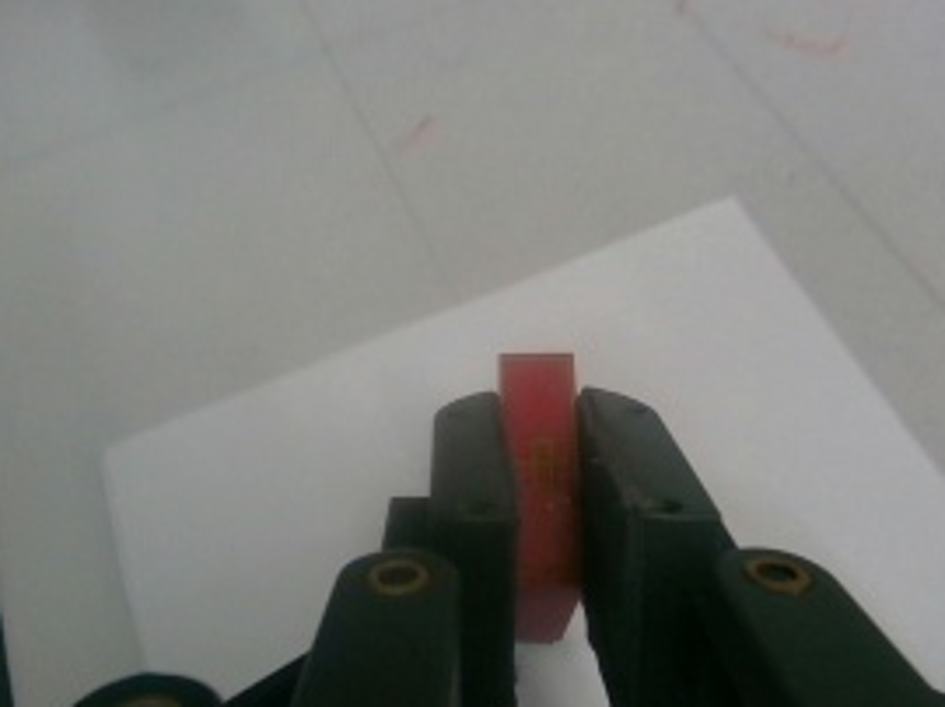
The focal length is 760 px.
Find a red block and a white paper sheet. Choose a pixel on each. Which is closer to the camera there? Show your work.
Red block: at (537, 376), depth ≈ 10.7 cm
White paper sheet: at (253, 488), depth ≈ 15.2 cm
Compare the depths: 10.7 < 15.2
Closer: red block
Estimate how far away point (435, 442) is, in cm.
9.5
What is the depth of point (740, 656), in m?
0.063
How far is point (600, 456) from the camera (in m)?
0.087
